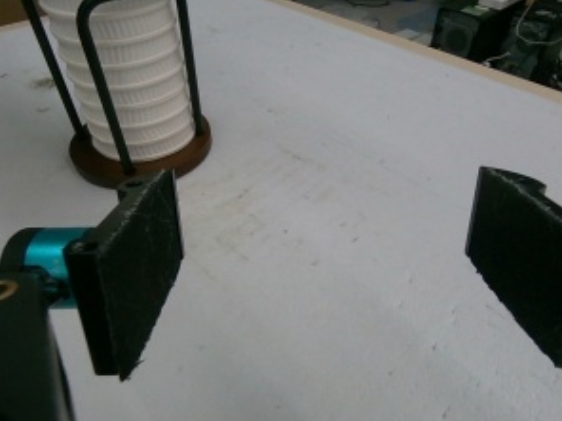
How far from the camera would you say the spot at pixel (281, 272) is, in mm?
around 241 millimeters
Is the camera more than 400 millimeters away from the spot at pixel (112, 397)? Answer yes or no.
no
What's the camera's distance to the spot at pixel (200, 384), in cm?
around 19.3 centimeters
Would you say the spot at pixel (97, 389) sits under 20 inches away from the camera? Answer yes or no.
yes
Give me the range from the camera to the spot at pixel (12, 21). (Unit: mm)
around 1657 millimeters
